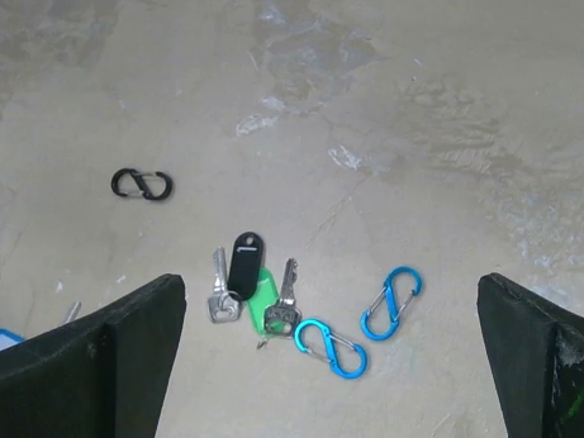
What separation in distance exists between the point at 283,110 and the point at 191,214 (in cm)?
10.1

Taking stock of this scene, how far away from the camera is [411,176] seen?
32.9cm

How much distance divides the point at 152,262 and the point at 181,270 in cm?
2.5

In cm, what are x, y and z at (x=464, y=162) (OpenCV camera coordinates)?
(11.3, -3.7, 32.0)

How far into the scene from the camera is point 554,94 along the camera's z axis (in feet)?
1.019

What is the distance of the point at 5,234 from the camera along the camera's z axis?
0.423 meters

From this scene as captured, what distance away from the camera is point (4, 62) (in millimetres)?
461

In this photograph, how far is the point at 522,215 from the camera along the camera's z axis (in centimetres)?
30.2

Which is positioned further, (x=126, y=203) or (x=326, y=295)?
(x=126, y=203)

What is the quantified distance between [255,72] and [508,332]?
30.7cm

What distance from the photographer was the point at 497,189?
12.21 inches

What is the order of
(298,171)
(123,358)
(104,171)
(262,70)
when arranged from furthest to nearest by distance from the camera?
(104,171) > (262,70) > (298,171) > (123,358)

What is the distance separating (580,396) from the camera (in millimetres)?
84

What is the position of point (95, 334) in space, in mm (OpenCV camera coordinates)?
(-38, 23, 100)

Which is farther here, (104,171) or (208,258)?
(104,171)

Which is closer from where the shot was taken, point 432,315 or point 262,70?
point 432,315

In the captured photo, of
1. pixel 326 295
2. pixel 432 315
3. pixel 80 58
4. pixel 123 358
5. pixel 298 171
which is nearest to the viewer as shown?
pixel 123 358

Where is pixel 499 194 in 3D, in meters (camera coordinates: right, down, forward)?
(0.133, -0.016, 0.309)

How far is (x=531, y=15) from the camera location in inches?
12.79

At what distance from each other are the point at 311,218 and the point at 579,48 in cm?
21.0

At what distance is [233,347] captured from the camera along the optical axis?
1.130ft

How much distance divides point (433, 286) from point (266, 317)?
11.3 centimetres
